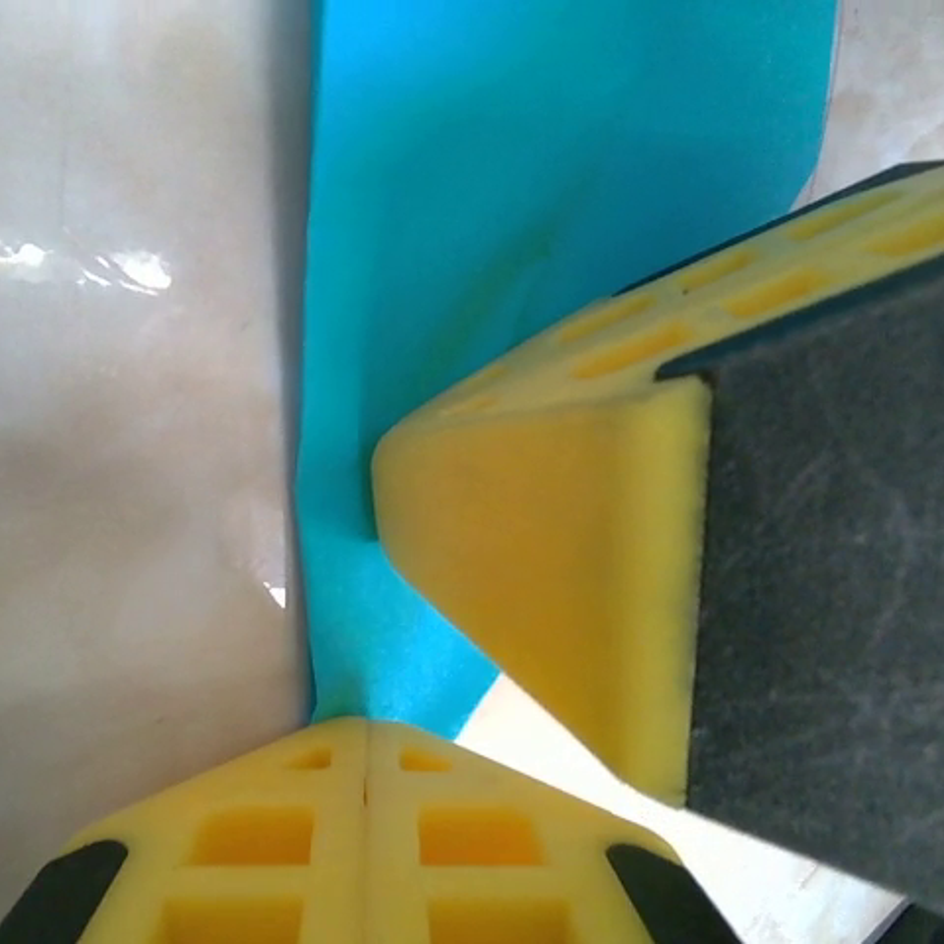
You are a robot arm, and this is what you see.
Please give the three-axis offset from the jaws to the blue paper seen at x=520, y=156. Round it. 2 cm right, 7 cm up, 3 cm forward
